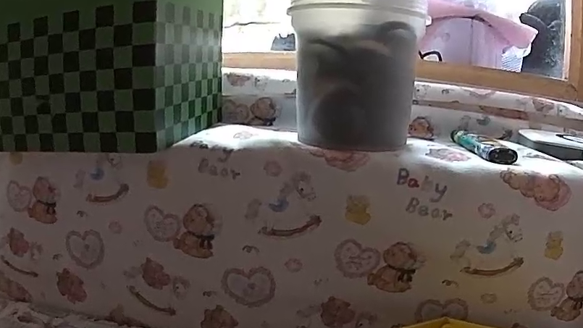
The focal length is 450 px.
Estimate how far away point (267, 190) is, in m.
0.278
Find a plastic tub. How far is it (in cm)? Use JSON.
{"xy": [358, 35], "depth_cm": 25.6}
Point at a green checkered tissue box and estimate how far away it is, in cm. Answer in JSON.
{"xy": [88, 51], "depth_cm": 23.5}
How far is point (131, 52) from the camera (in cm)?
23.4
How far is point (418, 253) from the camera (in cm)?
27.8
